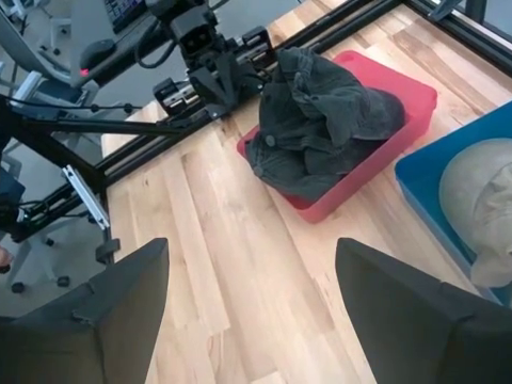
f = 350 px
width check, the grey hat seen at (330, 118) vs 0.4 metres: is it wider
(Y/N)
Answer:
N
Along the viewing direction, how far away is the tan hat seen at (504, 180)?
Answer:
0.349 metres
